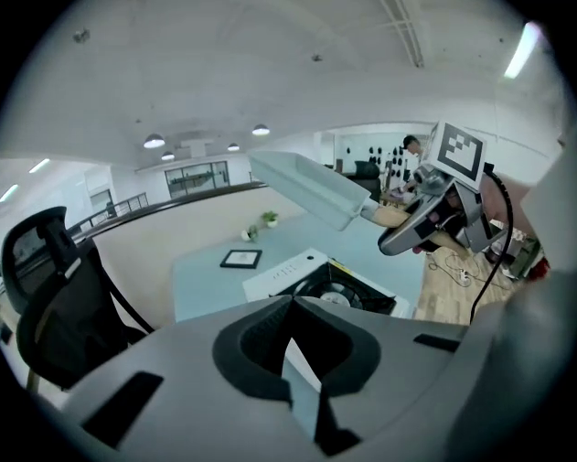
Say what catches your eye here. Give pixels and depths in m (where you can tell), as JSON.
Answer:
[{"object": "lifted pan", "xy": [305, 183]}, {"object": "stove", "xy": [302, 271], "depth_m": 0.375}]

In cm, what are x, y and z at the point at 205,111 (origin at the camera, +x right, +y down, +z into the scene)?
(-271.0, -386.4, 320.0)

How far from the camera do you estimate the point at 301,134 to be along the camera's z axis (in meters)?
4.130

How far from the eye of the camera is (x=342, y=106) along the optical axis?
2.693m

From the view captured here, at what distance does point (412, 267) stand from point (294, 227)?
2.094 feet

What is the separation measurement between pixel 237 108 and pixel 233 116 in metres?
0.583

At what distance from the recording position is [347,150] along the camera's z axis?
15.738 ft

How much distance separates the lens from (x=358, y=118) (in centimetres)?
263.0

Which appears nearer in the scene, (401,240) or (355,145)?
(401,240)

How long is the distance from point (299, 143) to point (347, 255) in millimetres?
4998

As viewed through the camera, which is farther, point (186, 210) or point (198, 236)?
point (198, 236)

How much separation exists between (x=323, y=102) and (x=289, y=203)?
4008 mm

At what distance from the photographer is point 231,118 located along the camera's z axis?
163.22 inches

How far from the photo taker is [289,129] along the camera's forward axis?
13.674 ft

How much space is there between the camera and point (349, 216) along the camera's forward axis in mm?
168

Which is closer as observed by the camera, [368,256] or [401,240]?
[401,240]

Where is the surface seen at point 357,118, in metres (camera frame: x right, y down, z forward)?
(1.735, -2.826, 2.647)

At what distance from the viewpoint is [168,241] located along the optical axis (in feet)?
1.782
